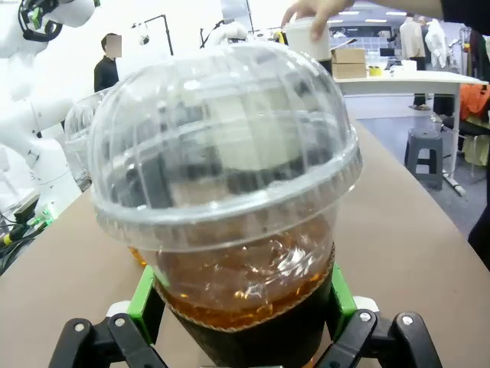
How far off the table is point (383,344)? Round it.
3 inches

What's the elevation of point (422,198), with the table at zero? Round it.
0 inches

